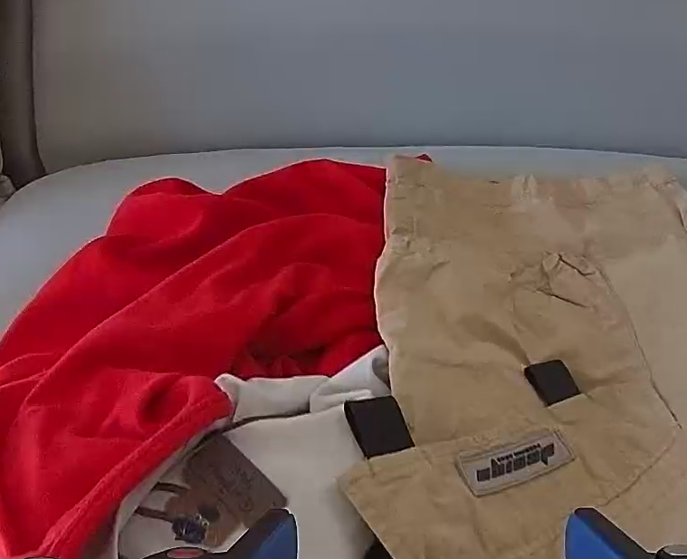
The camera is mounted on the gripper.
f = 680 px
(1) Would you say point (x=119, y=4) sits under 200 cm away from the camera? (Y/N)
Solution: Y
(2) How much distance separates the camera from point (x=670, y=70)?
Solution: Approximately 56.3 cm.
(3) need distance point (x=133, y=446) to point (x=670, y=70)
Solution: The distance is about 55.9 cm.
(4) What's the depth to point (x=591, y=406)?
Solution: Close to 35.1 cm.
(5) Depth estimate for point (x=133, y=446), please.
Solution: It's roughly 28.3 cm from the lens.
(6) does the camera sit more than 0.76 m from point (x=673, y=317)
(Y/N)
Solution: N
